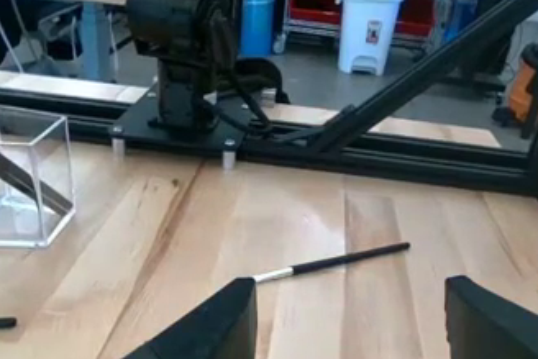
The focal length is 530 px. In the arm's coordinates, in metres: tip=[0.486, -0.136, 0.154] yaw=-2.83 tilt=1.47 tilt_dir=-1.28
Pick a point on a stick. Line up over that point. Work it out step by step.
Stick: pixel (330, 263)
Where the gripper would land: below the picture
Error right in the picture ≈ 0.028 m
Error up in the picture ≈ 0.244 m
Picture right, in the arm's axes = (cos(yaw), sin(yaw)) = (cos(-2.83), sin(-2.83)) = (-0.952, -0.307)
Picture up, in the arm's axes = (-sin(yaw), cos(yaw)) = (0.307, -0.952)
Move = error right × picture right + error up × picture up = 0.028 × (-0.952, -0.307) + 0.244 × (0.307, -0.952) = (0.048, -0.241) m
Goal = tip + move = (0.486, -0.136) + (0.048, -0.241) = (0.534, -0.377) m
Length of the move = √(0.048² + (-0.241)²) = 0.246 m
Lined up to begin with (within 0.02 m)? 0.246 ≥ 0.02, so no
